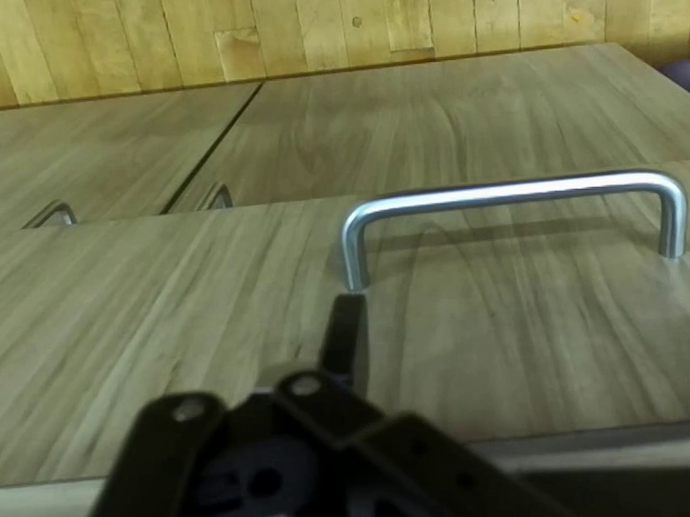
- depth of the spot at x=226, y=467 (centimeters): 11.1
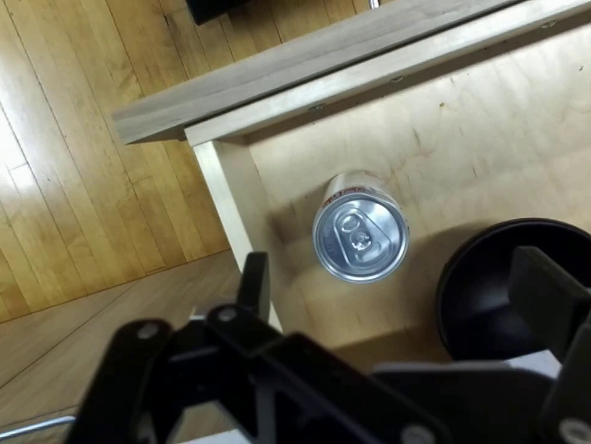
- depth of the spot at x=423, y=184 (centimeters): 34.5
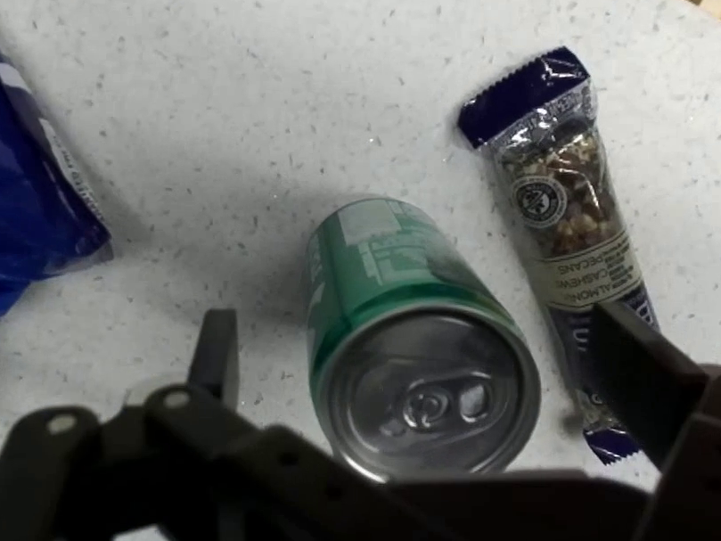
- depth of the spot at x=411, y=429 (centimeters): 17.4
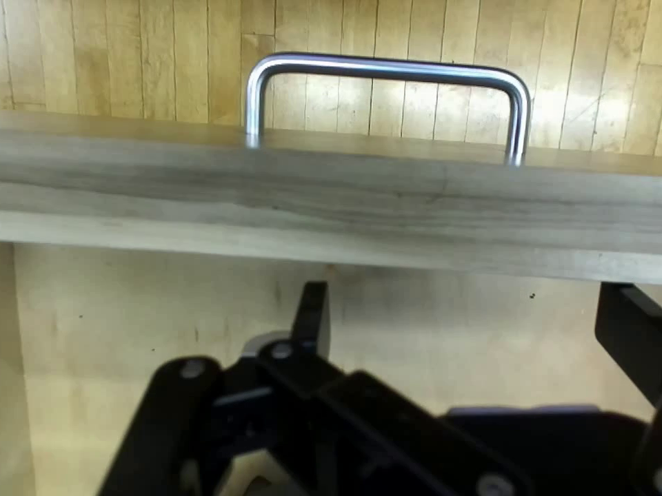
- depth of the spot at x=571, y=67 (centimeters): 56.9
